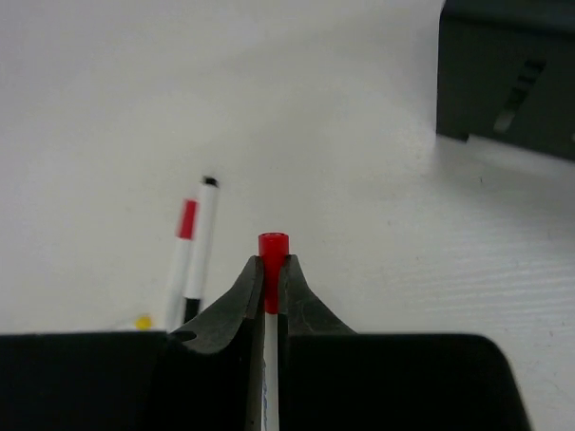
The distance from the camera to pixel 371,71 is 26.4 centimeters.
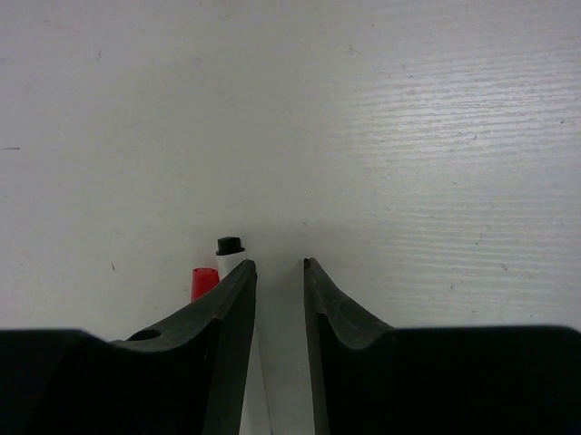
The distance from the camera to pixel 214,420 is 7.5 centimeters.
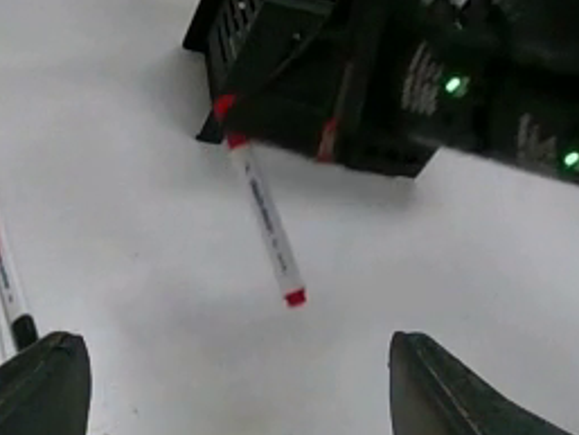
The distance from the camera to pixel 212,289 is 55.8 centimeters.
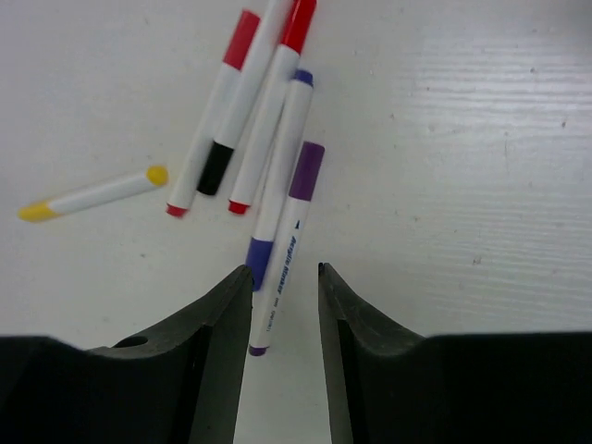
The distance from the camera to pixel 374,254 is 19.1 centimeters.
